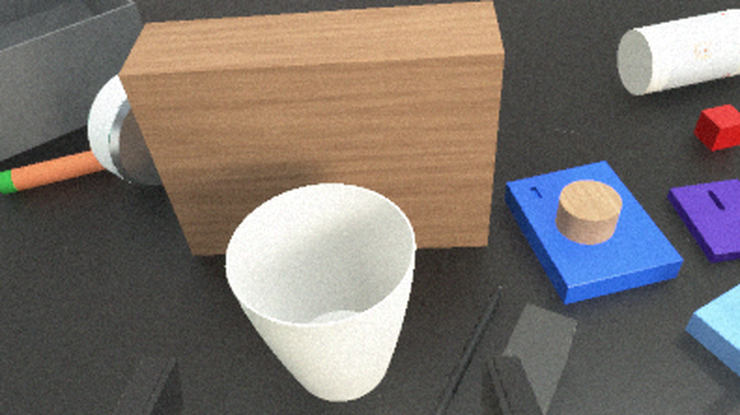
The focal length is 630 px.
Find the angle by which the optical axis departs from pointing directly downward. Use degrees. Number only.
46
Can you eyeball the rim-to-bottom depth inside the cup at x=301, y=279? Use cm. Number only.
9
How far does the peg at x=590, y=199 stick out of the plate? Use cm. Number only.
2
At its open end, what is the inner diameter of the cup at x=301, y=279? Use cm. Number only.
9
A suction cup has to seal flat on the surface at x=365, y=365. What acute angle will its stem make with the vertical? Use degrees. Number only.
78
